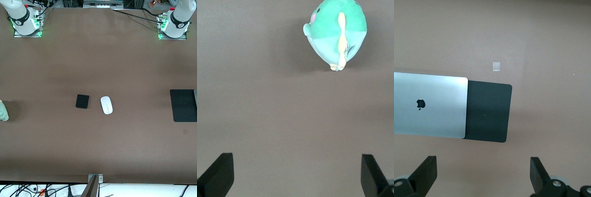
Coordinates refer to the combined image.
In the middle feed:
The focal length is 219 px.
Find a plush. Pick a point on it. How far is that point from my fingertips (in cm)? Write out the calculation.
Where the fingertips would meet: at (299, 159), depth ~ 16.4 cm
Plush: at (337, 30), depth ~ 36.7 cm
Forward = object depth - fingertip depth = 36.7 - 16.4 = 20.3 cm
Right of the fingertips ~ 5.1 cm
Down from the fingertips ~ -14.4 cm
Straight-line distance = sqrt(forward**2 + right**2 + down**2) = sqrt(20.3**2 + 5.1**2 + (-14.4)**2) = 25.4 cm
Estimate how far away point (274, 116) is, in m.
0.587
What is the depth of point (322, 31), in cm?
37.9
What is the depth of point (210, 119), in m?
0.589
